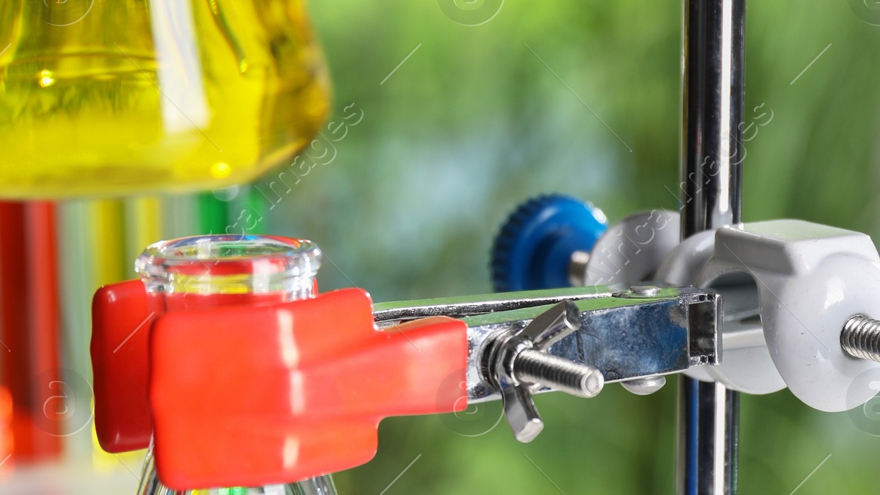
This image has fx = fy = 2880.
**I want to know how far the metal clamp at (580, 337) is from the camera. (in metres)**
0.409 m

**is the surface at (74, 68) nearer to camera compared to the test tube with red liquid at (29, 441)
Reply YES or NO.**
YES

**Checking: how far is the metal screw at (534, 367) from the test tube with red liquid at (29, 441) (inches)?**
11.0 in

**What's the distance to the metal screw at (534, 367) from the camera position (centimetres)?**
39.9 cm

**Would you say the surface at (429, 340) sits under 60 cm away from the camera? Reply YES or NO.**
YES

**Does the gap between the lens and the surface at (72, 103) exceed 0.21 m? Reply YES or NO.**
YES

